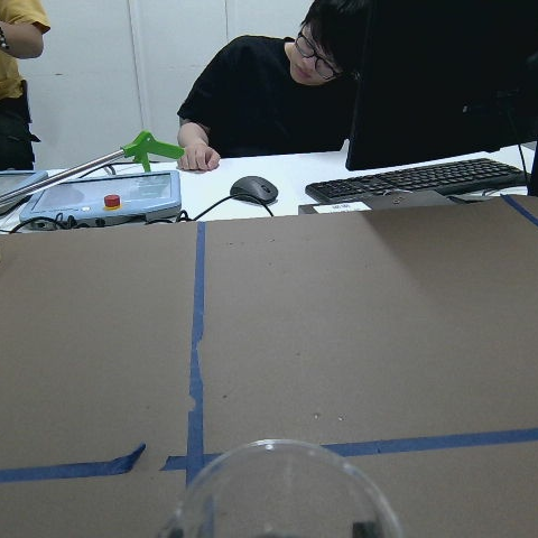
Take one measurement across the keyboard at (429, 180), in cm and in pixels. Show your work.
Actual size: about 44.5 cm
Edges: (309, 196), (519, 169)
Apparent size = sqrt((519 - 309)^2 + (196 - 169)^2) = 212 px
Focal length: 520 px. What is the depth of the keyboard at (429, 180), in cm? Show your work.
Distance from the camera = focal length * actual size / apparent size = 520 * 44.5 / 212 = 109.2 cm
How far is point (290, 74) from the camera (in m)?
1.374
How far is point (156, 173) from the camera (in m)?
1.131
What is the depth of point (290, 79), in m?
1.378
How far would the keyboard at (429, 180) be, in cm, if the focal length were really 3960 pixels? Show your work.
Distance from the camera = focal length * actual size / apparent size = 3960 * 44.5 / 212 = 831.2 cm
